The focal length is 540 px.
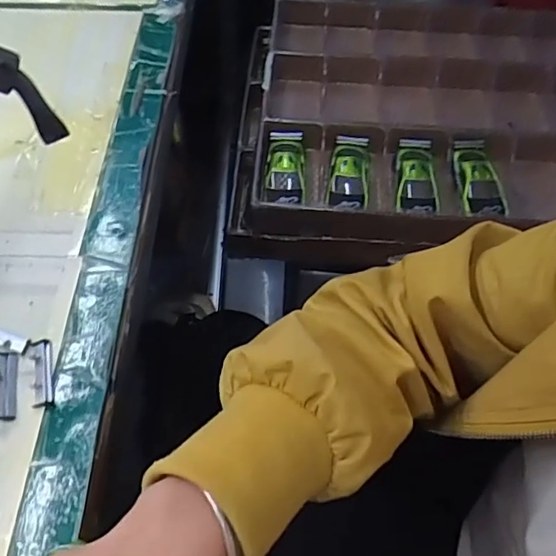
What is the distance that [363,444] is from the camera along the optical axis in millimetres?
270

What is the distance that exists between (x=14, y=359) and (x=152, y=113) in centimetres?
24.6

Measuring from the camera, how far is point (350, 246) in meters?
0.660

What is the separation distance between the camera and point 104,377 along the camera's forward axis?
0.328 m

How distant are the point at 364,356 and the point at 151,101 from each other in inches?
12.43

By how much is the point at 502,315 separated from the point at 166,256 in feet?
4.540

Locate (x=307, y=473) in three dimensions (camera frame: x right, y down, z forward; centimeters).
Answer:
(1.5, 9.8, 27.0)

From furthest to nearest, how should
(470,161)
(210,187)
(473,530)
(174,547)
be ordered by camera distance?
(210,187), (470,161), (473,530), (174,547)

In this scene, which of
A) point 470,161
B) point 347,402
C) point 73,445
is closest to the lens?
point 347,402

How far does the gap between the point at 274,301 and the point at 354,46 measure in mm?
638

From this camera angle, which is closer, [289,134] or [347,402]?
[347,402]

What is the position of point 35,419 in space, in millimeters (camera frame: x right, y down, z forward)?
(-140, 82, 311)

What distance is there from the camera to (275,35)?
90.4cm

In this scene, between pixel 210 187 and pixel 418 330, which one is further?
pixel 210 187

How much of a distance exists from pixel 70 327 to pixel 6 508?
0.359ft

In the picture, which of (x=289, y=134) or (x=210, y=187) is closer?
(x=289, y=134)

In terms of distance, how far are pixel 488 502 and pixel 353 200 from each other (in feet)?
1.178

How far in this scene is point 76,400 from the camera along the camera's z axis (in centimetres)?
31.7

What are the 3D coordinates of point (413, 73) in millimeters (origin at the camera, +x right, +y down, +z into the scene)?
(200, -302, 797)

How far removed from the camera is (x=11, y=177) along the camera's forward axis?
0.421 meters

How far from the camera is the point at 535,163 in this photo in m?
0.700

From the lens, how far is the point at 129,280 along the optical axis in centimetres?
37.2

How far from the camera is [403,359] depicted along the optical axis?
11.67 inches
